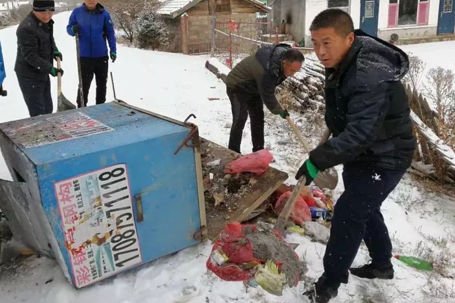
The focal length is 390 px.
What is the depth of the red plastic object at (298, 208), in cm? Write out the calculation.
Opposite edges: (276, 201), (311, 219)
Physical size ~ 33.6 cm
Apparent size = sqrt((311 - 276)**2 + (219 - 201)**2) = 39 px
Distance = focal length * physical size / apparent size = 390 * 33.6 / 39 = 336.0 cm
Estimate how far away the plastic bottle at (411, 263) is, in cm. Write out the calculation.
Opposite edges: (394, 257), (433, 267)
Physical size ~ 29.1 cm
Apparent size = sqrt((433 - 394)**2 + (267 - 257)**2) = 40 px
Distance = focal length * physical size / apparent size = 390 * 29.1 / 40 = 283.7 cm
